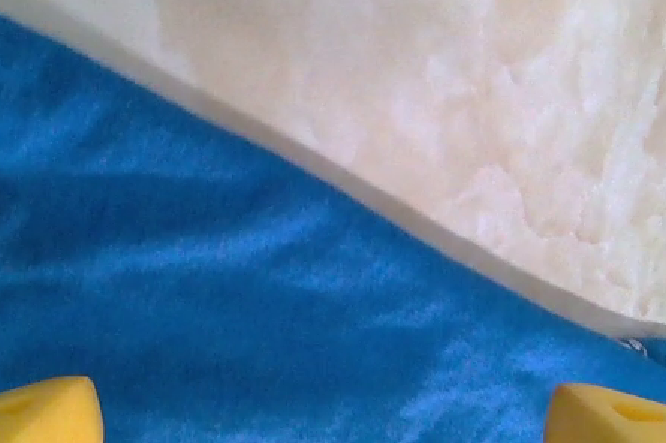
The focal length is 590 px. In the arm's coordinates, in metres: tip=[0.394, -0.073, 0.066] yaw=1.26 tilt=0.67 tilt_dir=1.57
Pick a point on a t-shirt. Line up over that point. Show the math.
T-shirt: pixel (223, 327)
Going straight down, the gripper lands at: (200, 312)
Offset right in the picture ≈ 0.005 m
Offset up in the picture ≈ -0.005 m
Picture right, in the arm's axes = (cos(yaw), sin(yaw)) = (cos(1.26), sin(1.26)) = (0.306, 0.952)
Picture up, in the arm's axes = (-sin(yaw), cos(yaw)) = (-0.952, 0.306)
Move = offset right × picture right + offset up × picture up = 0.005 × (0.306, 0.952) + (-0.005) × (-0.952, 0.306) = (0.006, 0.003) m
Goal = tip + move = (0.394, -0.073) + (0.006, 0.003) = (0.400, -0.070) m
Distance to move = √(0.006² + 0.003²) = 0.007 m
Lined up to begin with (within 0.02 m)? 0.007 < 0.02, so yes
